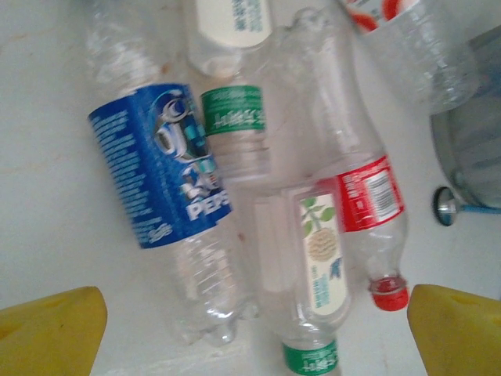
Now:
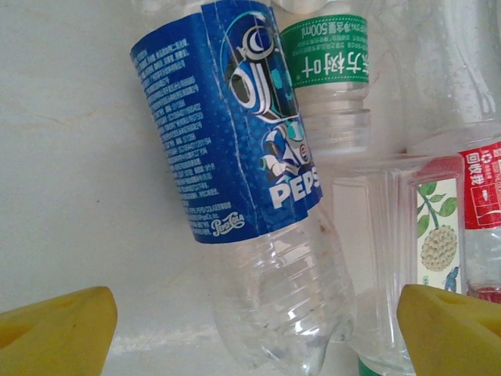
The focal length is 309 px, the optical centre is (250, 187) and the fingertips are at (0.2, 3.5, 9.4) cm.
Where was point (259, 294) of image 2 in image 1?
[184, 280]
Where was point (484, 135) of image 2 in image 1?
[352, 162]
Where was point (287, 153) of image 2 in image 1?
[200, 181]
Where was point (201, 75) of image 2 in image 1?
[137, 133]
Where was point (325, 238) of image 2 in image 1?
[232, 239]
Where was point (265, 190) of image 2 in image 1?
[184, 208]
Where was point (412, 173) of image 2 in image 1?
[296, 191]
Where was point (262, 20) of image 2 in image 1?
[178, 95]
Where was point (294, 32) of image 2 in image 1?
[208, 97]
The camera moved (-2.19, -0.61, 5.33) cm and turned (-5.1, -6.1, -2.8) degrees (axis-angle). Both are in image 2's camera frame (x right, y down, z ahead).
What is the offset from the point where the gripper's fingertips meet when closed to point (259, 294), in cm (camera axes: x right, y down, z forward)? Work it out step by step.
In image 1: (184, 280)
Lens distortion: small
With the camera's turn undone = (184, 280) rotated by (5.1, 6.1, 2.8) degrees = (215, 247)
Disparity in y = 247 − 294 = -47 px
Pixels from centre = 247 − 187 = 60 px
Depth = (focal length × move down − pixels from centre × move ahead) / disparity = (309 × (-0.61) − 60 × 5.33) / (-47) = (-188.49 − 319.8) / (-47) = -508.29 / (-47) = 10.8 cm
Right of the camera = (x − centre x) × depth / focal length = (259 − 250) × 10.8 / 309 = 0.3 cm
Down from the camera = (y − centre y) × depth / focal length = (294 − 187) × 10.8 / 309 = 3.7 cm
From the fingertips = (right, down, depth) − fingertips = (0.3, 3.7, 10.8) − (0.2, 3.5, 9.4) = (0.1, 0.2, 1.4) cm
Would the fingertips close on that exact spot? maybe
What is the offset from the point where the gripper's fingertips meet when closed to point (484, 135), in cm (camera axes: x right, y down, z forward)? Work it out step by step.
In image 1: (352, 162)
Lens distortion: small
With the camera's turn undone = (352, 162) rotated by (5.1, 6.1, 2.8) degrees = (393, 138)
Disparity in x = 393 − 484 = -91 px
Pixels from centre = 393 − 250 = 143 px
Depth = (focal length × move right − pixels from centre × move ahead) / disparity = (309 × (-2.19) − 143 × 5.33) / (-91) = (-676.71 − 762.19) / (-91) = -1438.9 / (-91) = 15.8 cm
Right of the camera = (x − centre x) × depth / focal length = (484 − 250) × 15.8 / 309 = 12.0 cm
Down from the camera = (y − centre y) × depth / focal length = (135 − 187) × 15.8 / 309 = -2.7 cm
From the fingertips = (right, down, depth) − fingertips = (12.0, -2.7, 15.8) − (0.2, 3.5, 9.4) = (11.8, -6.2, 6.4) cm
Would the fingertips close on that exact spot? no
